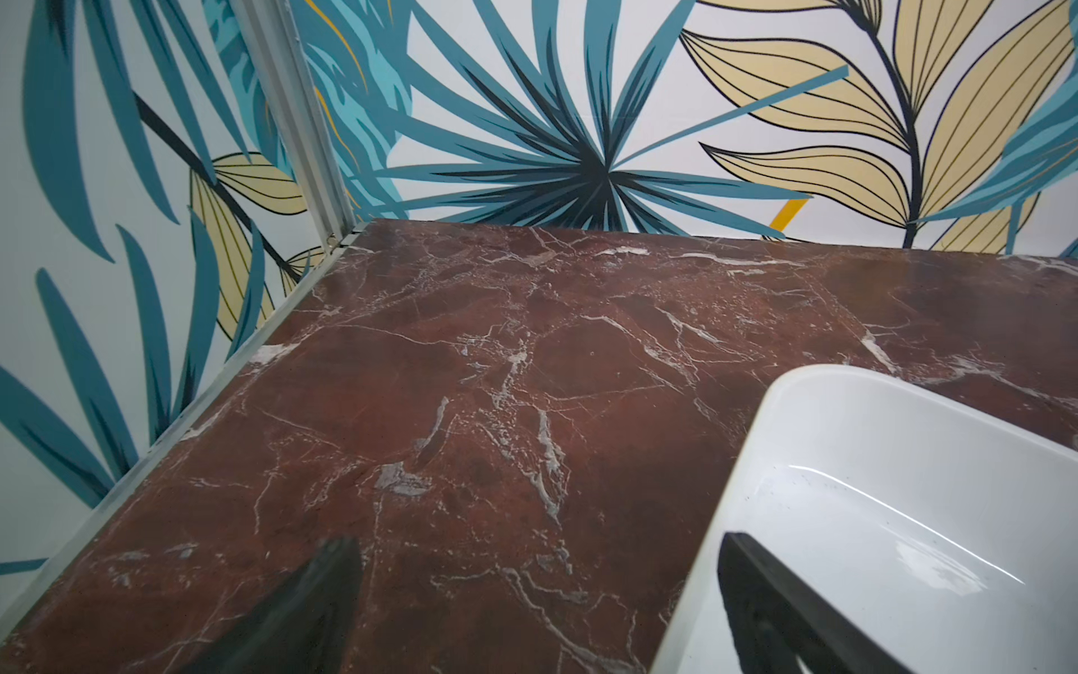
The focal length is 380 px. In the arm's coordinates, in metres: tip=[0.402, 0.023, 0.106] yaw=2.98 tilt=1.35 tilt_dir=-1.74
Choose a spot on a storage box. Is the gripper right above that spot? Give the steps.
Storage box: at (909, 442)
Where the gripper would land: (528, 655)
Gap right in the image ≈ 0.183 m
Gap up in the image ≈ 0.067 m
Image right, in the arm's axes = (cos(yaw), sin(yaw)) = (cos(2.98), sin(2.98)) = (-0.987, 0.161)
Image up, in the arm's axes = (-sin(yaw), cos(yaw)) = (-0.161, -0.987)
Move = gap right × image right + gap up × image up = 0.183 × (-0.987, 0.161) + 0.067 × (-0.161, -0.987) = (-0.191, -0.037) m
New position = tip + move = (0.402, 0.023) + (-0.191, -0.037) = (0.211, -0.014) m
Length of the move = √((-0.191)² + (-0.037)²) = 0.195 m
Lined up (within 0.02 m)? 0.195 ≥ 0.02, so no
